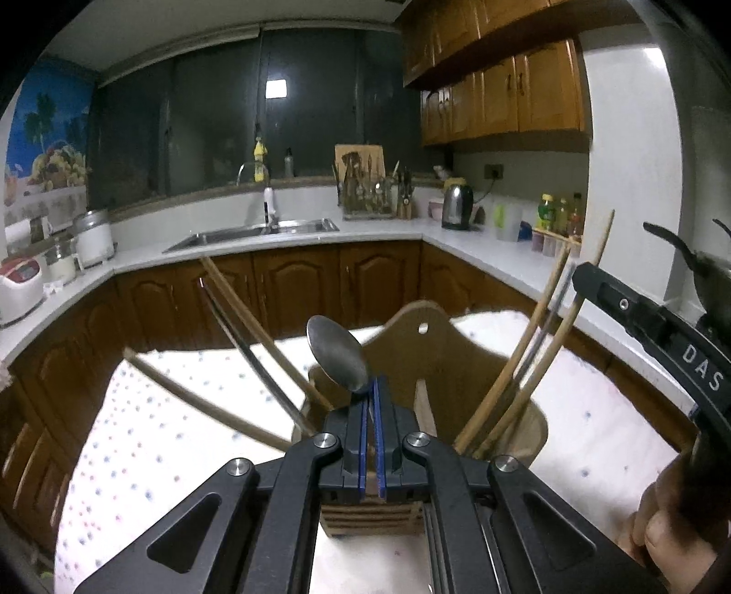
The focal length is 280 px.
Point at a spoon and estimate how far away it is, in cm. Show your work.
Position in the image: (337, 359)
Endpoints: (317, 315), (361, 394)
Size in pixels = √((361 - 317)² + (394 - 315)²) = 90 px
Real size ≈ 3.7 cm
Distance from the camera = focal length × real size / size in pixels = 280 × 3.7 / 90 = 11.5 cm
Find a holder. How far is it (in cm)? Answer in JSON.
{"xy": [462, 366], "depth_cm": 17.7}
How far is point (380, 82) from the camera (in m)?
1.419
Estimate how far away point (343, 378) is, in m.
0.104
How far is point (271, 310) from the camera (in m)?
1.163
